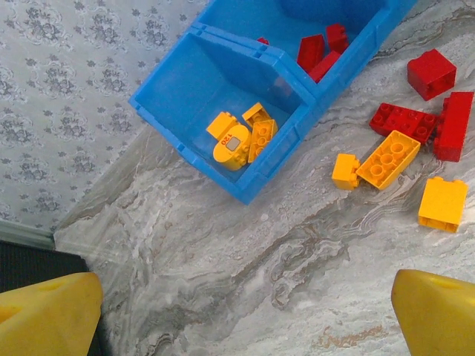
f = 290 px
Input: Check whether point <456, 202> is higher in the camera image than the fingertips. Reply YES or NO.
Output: YES.
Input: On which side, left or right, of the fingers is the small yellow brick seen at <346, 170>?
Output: My answer: right.
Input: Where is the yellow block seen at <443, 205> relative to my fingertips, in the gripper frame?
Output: The fingertips will meet the yellow block seen at <443, 205> after a gripper-frame move of 180mm right, 62mm down and 158mm forward.
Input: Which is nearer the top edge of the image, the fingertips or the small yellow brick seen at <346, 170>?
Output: The small yellow brick seen at <346, 170> is closer to the top edge than the fingertips.
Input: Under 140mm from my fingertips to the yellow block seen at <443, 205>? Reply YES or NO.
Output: NO
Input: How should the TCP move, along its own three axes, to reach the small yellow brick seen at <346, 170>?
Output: The gripper should go 112mm right, 59mm down and 225mm forward.
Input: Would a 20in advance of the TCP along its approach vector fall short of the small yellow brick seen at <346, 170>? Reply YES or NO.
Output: NO
